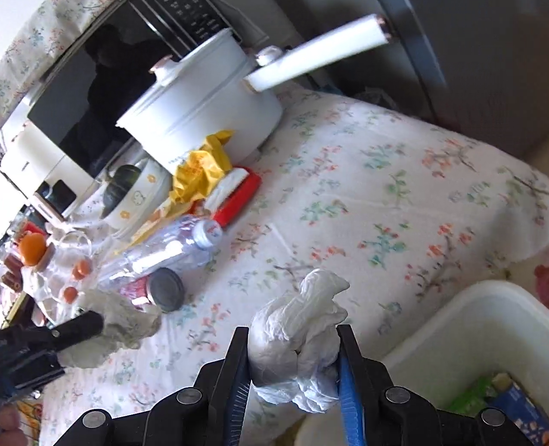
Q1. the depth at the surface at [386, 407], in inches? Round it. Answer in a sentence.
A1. The estimated depth of the surface at [386, 407] from the camera is 3 in.

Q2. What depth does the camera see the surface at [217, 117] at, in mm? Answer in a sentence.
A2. The distance from the camera to the surface at [217, 117] is 388 mm.

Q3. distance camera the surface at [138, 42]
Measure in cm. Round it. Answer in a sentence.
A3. From where the picture was taken, the surface at [138, 42] is about 52 cm away.

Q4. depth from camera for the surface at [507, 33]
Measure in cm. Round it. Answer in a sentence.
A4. From where the picture was taken, the surface at [507, 33] is about 34 cm away.

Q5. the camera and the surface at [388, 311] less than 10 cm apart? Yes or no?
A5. No

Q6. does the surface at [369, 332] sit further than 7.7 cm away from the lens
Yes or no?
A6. Yes

